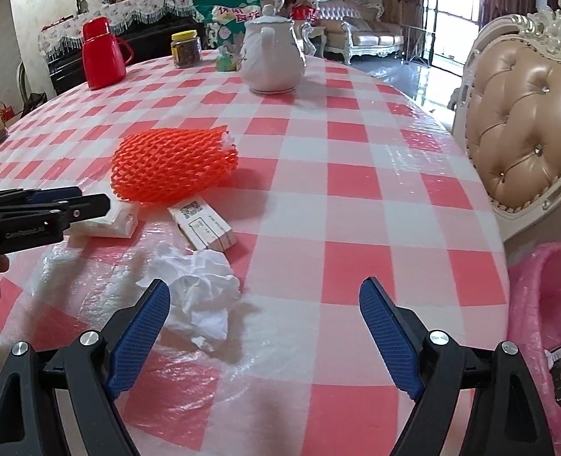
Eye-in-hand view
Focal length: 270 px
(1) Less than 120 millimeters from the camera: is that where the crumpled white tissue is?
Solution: no
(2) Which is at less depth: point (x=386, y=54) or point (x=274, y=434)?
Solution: point (x=274, y=434)
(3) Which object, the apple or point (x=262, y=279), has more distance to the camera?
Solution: I'd need a view that shows the apple, and this one doesn't.
